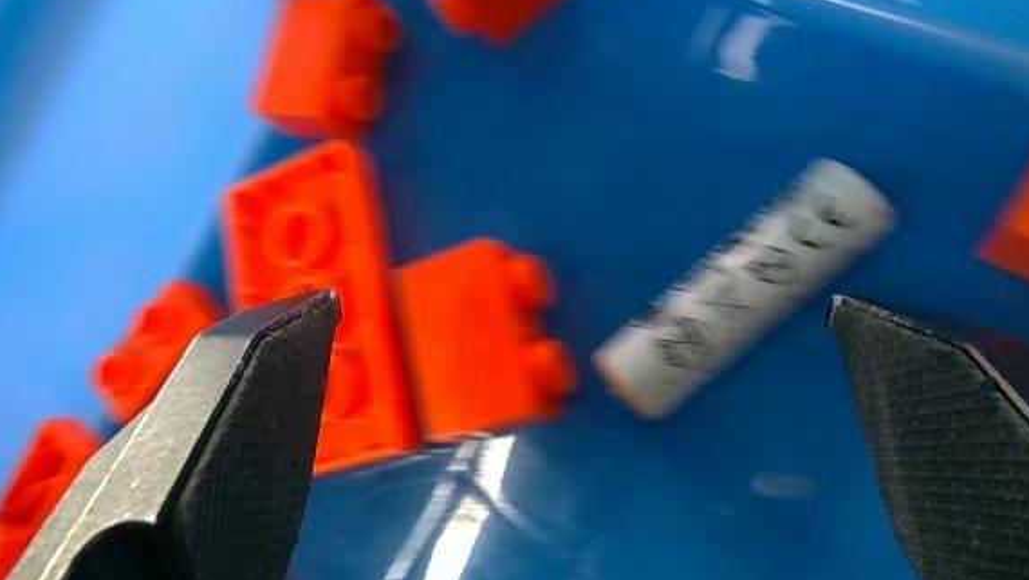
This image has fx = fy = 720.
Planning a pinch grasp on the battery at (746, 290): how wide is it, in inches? 0.6 in
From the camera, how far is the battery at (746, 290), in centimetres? 10.9 cm
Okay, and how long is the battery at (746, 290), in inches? 2.0 in
